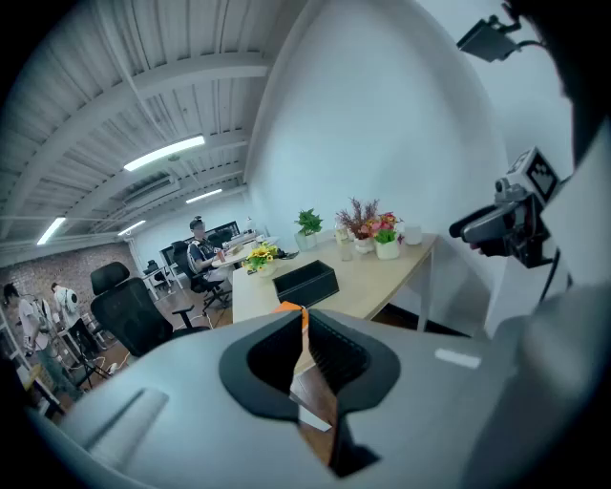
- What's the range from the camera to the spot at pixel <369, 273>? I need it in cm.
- Its depth is about 53.0 centimetres.
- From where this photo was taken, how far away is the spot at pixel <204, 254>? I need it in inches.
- Approximately 75.0 inches.
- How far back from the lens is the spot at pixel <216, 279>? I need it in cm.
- Depth: 199.8 centimetres.
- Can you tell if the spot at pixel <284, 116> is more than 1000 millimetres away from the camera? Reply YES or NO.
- YES.
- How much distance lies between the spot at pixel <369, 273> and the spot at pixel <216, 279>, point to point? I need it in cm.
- I'd say 224.9 centimetres.
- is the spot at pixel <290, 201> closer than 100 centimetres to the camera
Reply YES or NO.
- NO.
